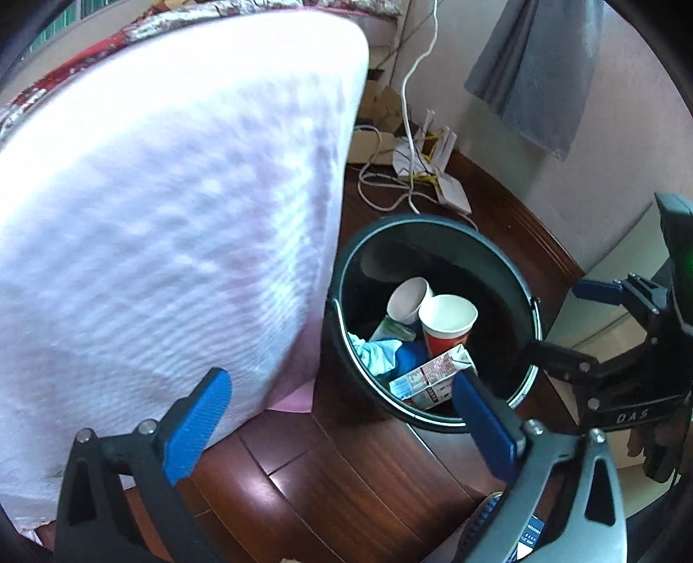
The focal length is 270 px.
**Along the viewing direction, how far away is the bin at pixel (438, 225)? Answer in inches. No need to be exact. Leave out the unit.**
12

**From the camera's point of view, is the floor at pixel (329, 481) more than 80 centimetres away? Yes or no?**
No.

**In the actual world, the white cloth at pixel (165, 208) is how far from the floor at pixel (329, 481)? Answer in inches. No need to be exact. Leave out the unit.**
17

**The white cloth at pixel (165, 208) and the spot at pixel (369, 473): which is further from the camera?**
spot at pixel (369, 473)

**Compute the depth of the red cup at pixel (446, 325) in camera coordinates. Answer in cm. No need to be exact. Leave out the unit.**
31

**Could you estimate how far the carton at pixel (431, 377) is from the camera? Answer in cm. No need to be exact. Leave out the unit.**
30

